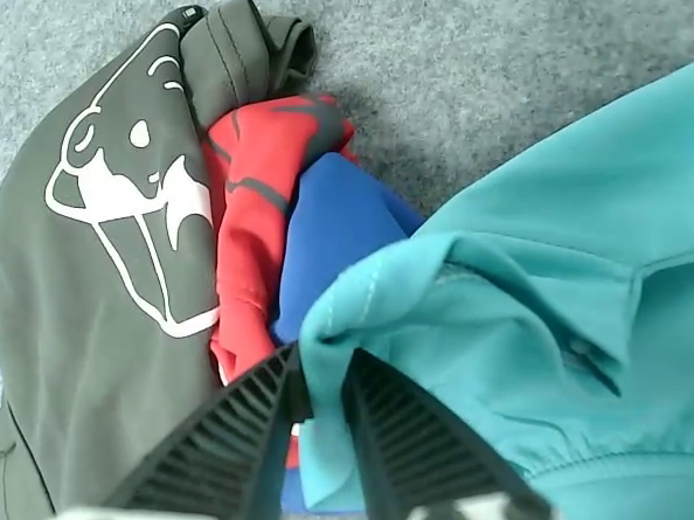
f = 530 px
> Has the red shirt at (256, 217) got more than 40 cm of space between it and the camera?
No
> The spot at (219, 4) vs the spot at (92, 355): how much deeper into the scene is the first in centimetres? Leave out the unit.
5.3
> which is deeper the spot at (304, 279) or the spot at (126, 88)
spot at (126, 88)
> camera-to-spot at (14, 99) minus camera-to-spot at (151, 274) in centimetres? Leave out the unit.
10.7
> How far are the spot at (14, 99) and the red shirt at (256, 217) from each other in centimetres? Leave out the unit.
23.5
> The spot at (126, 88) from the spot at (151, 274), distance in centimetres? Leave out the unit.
7.5
